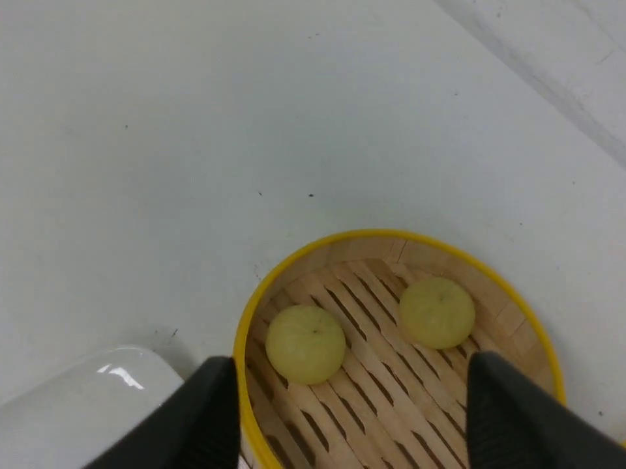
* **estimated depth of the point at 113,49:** 65 centimeters
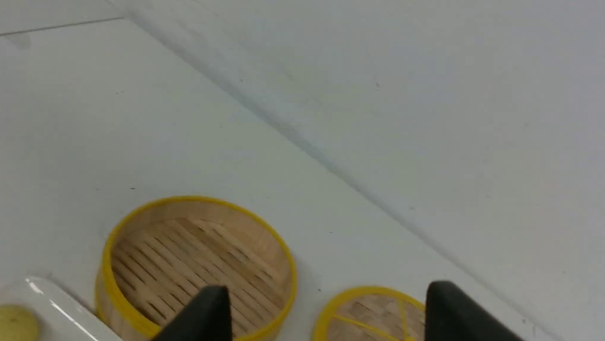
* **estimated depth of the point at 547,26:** 70 centimeters
